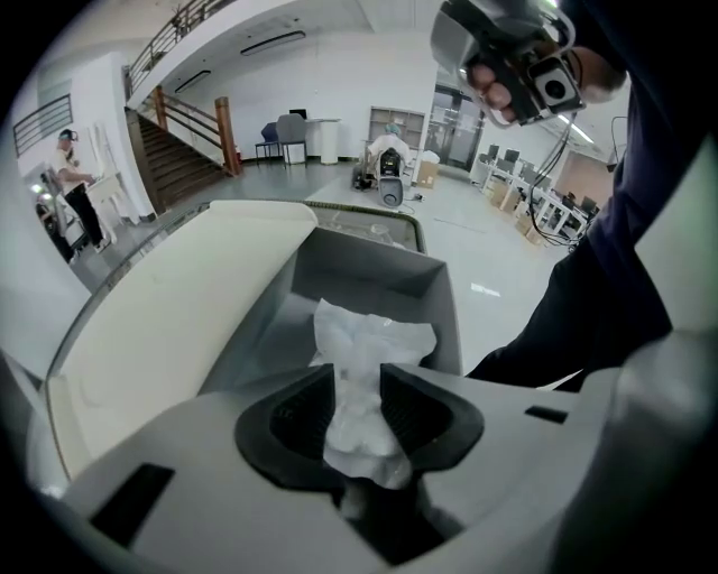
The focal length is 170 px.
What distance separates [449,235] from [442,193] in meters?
1.592

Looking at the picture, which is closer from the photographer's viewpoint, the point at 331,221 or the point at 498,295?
the point at 331,221

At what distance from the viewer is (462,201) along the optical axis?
2545mm

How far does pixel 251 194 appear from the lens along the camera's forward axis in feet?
4.536

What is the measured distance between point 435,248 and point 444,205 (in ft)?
4.195

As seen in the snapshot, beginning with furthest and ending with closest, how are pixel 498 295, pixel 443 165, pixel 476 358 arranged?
1. pixel 443 165
2. pixel 498 295
3. pixel 476 358

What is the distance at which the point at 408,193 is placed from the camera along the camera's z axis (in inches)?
94.89

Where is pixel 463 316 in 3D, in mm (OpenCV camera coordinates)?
(747, 217, 1065)

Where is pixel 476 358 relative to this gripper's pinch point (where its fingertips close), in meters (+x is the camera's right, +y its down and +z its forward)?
(0.732, 0.399, 0.771)

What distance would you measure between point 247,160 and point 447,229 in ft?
14.100

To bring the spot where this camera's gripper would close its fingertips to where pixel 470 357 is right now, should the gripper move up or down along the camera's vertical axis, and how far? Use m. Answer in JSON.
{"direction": "down", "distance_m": 0.387}

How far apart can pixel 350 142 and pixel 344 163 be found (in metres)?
0.402

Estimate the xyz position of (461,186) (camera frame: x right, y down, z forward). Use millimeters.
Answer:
(2455, -2352, 3283)

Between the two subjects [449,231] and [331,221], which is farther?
[449,231]

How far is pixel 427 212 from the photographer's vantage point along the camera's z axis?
2017 mm

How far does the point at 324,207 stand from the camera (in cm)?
34.4

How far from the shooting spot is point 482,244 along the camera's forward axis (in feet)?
5.503

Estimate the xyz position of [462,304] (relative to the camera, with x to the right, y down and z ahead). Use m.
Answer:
(0.777, 0.137, 1.128)

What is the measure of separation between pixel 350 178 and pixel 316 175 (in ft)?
2.079

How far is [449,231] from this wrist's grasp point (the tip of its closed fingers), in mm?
2076

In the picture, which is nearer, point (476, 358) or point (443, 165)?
point (476, 358)

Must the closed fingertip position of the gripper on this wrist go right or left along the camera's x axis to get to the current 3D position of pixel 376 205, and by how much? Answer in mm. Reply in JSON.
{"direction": "right", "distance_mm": 226}

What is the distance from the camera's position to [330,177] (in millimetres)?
1820

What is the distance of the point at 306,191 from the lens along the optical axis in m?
1.437

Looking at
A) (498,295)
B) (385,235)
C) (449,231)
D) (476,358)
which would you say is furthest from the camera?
(449,231)

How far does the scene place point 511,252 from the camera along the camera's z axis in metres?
1.654

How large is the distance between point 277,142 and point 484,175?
5097 mm
